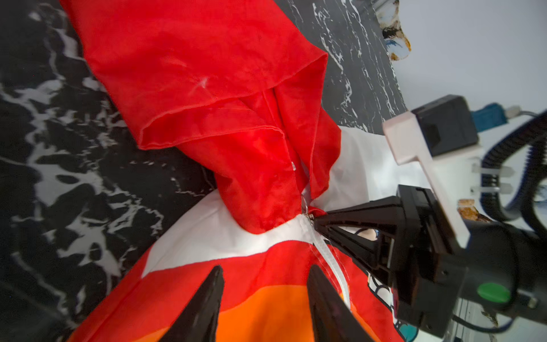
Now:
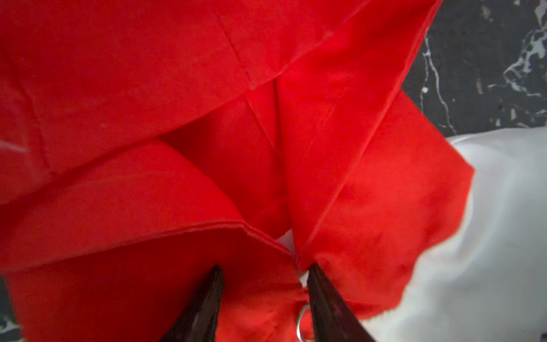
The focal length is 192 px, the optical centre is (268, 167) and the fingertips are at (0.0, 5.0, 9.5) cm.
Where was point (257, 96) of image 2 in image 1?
[266, 94]
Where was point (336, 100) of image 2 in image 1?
[302, 98]
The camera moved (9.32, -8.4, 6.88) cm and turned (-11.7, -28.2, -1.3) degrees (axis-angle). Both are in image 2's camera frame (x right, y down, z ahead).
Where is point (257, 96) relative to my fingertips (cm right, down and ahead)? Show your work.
In image 1: (266, 94)
Lens distortion: small
Corrected for the turn = (266, 94) rotated by (11.7, 28.2, 1.3) degrees = (378, 30)
Disparity in x = 378 - 257 = 121 px
Pixels from centre = 378 - 268 = 110 px
Depth = (focal length × move right - pixels from centre × move ahead) / disparity = (192 × 9.32 - 110 × 6.88) / 121 = (1789.44 - 756.8) / 121 = 1032.64 / 121 = 8.5 cm
Right of the camera ≈ -0.5 cm
Down from the camera ≈ -2.9 cm
From the fingertips = (right, down, depth) - fingertips = (-0.5, -2.9, 8.5) - (0.0, 5.0, 9.5) = (-0.5, -7.9, -1.0) cm
Would closing now pinch that exact spot? no
